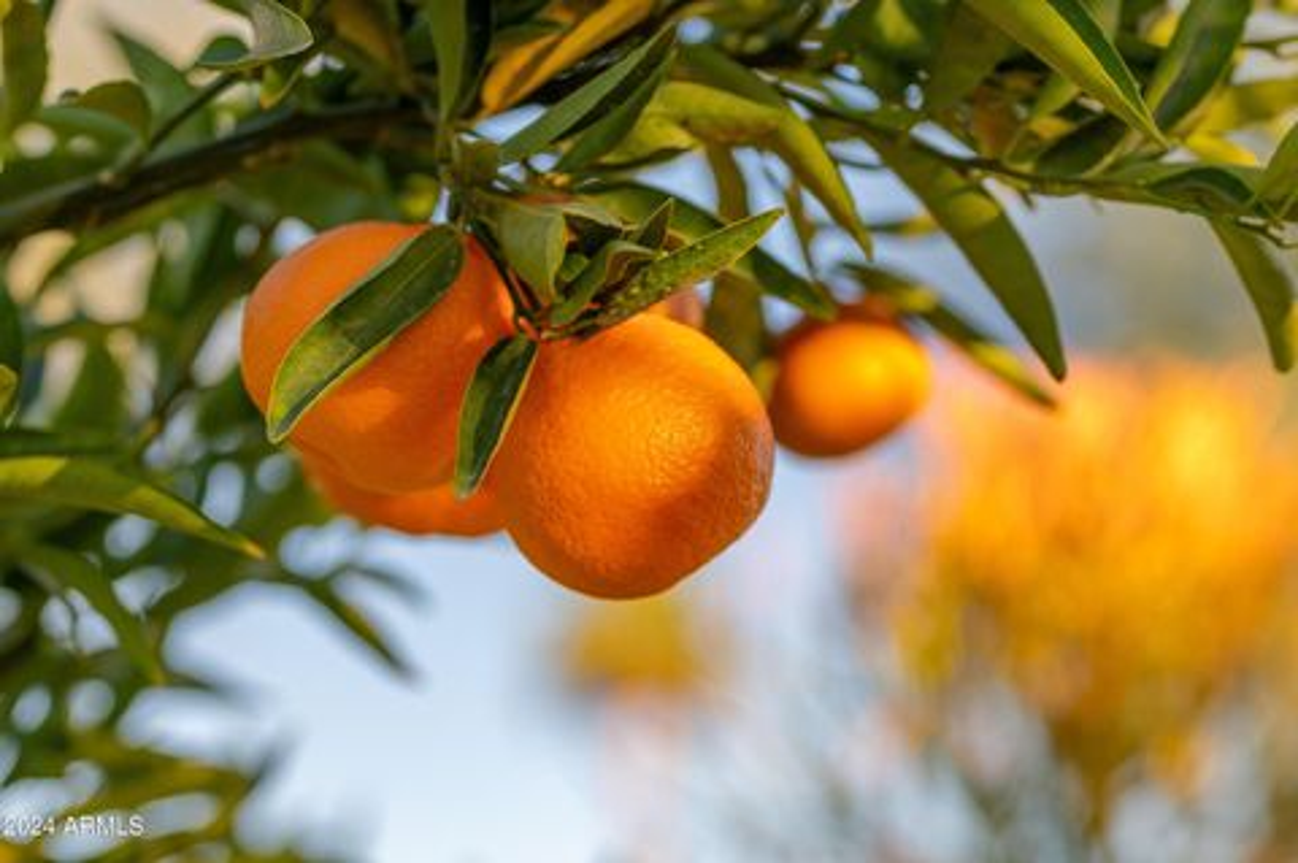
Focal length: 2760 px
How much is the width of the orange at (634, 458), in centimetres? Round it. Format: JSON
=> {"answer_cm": 7}
